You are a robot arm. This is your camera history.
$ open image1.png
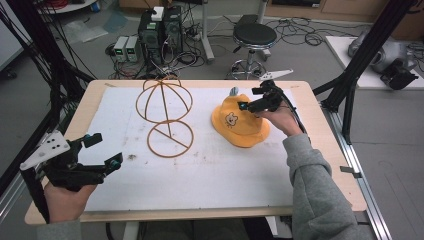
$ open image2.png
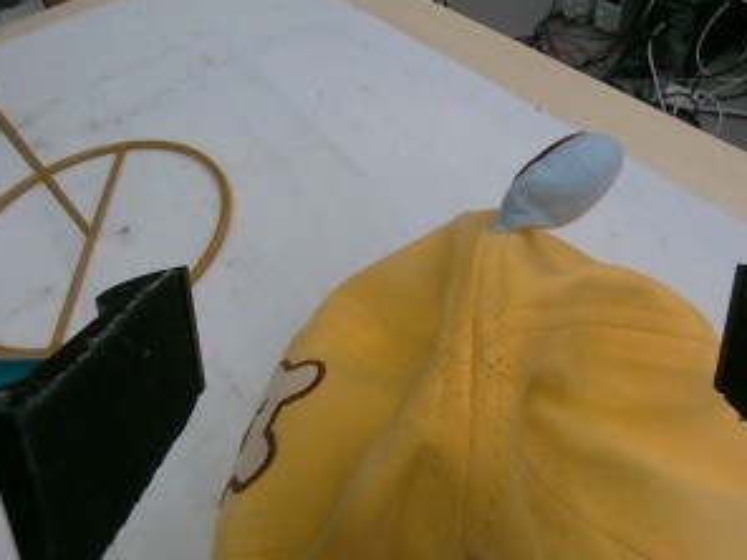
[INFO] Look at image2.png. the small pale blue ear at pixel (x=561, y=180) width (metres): 0.02
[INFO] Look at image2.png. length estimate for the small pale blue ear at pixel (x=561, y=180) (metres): 0.04
